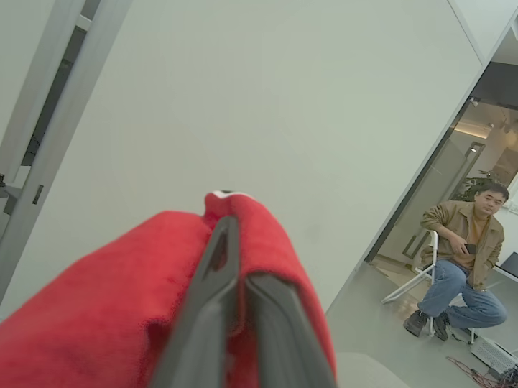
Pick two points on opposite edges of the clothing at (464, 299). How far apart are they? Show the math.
Physical span ≈ 56.0 cm
Edge pixels: (432, 284), (505, 319)
Span in the image = sqrt((505 - 432)^2 + (319 - 284)^2) = 81 px
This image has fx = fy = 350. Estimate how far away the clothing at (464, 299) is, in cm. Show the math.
Depth = focal length * physical span / span in the image = 350 * 56.0 / 81 = 242.0 cm
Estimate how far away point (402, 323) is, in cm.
261.4
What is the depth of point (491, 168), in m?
3.105
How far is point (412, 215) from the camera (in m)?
3.572
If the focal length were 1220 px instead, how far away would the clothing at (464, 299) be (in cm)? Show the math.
Depth = focal length * physical span / span in the image = 1220 * 56.0 / 81 = 843.5 cm
